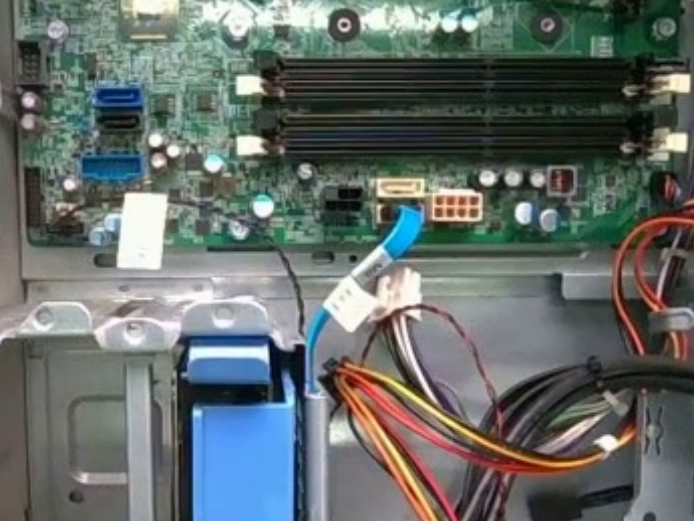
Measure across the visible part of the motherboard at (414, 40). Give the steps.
True span ~ 24.0 cm
Edges: (19, 40), (678, 40)
Span in the image = 678 - 19 = 659 px
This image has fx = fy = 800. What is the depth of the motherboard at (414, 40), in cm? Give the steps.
Distance = focal length * true span / span in the image = 800 * 24.0 / 659 = 29.1 cm
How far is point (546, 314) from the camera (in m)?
0.313
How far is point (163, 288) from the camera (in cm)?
30.8
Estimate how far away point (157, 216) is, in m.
0.240
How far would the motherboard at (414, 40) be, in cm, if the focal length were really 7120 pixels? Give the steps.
Distance = focal length * true span / span in the image = 7120 * 24.0 / 659 = 259.3 cm
